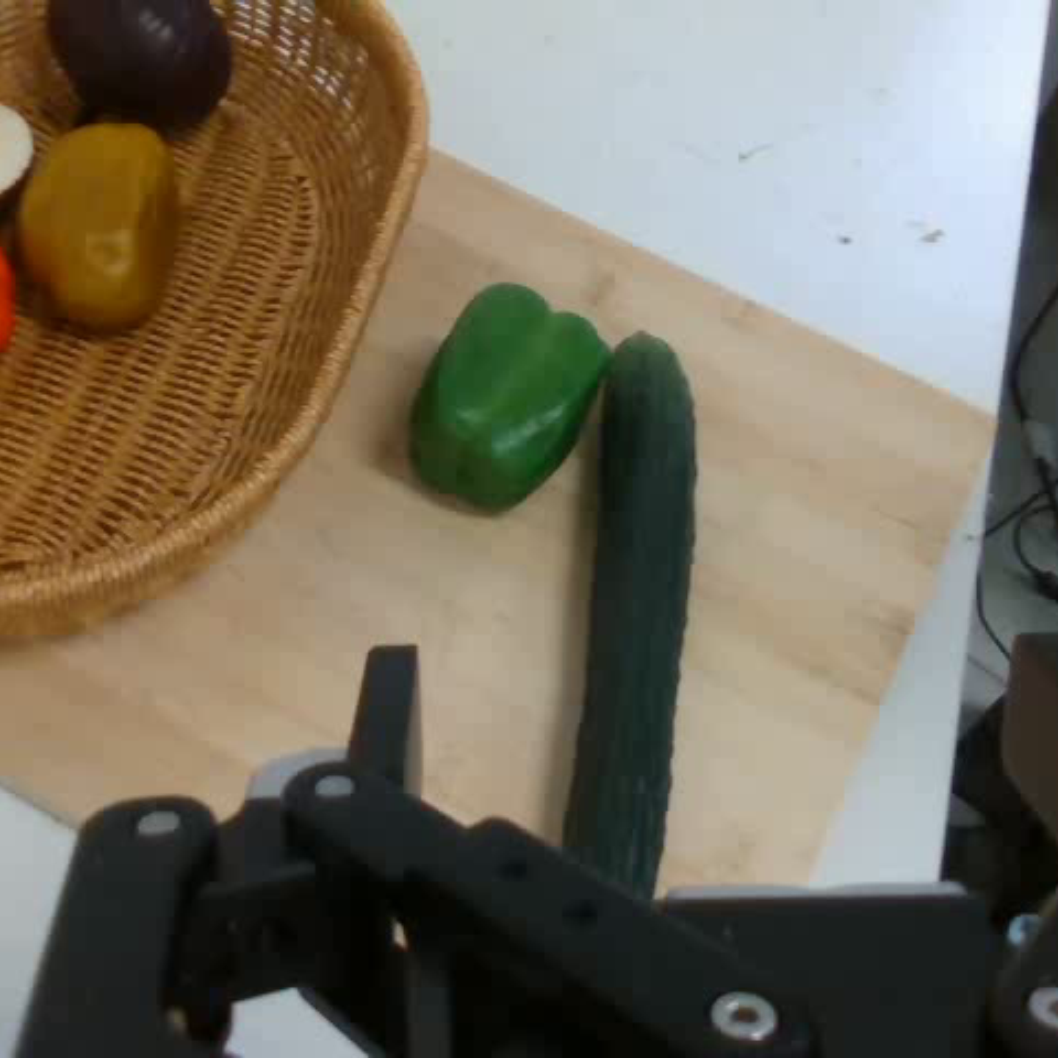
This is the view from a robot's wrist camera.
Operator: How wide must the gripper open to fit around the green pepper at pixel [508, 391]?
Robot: about 0.064 meters
